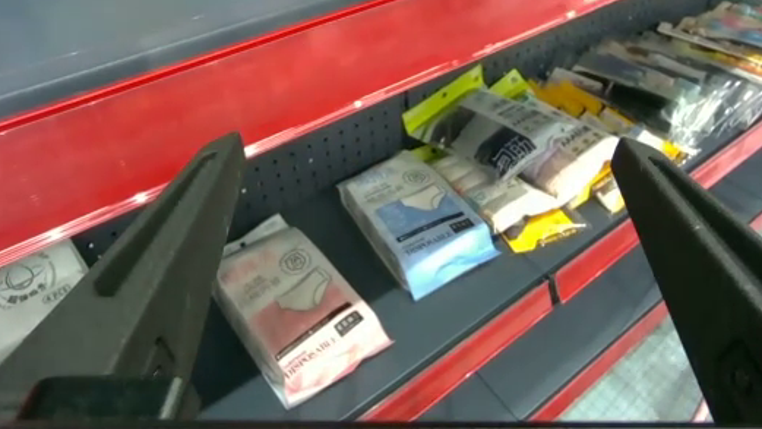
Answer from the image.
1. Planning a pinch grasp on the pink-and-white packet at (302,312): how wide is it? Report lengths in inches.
About 4.8 in, judging by the image.
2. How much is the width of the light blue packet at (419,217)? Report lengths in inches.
Maybe 5.0 in.
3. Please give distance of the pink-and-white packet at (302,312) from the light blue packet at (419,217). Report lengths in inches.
Around 6.8 in.
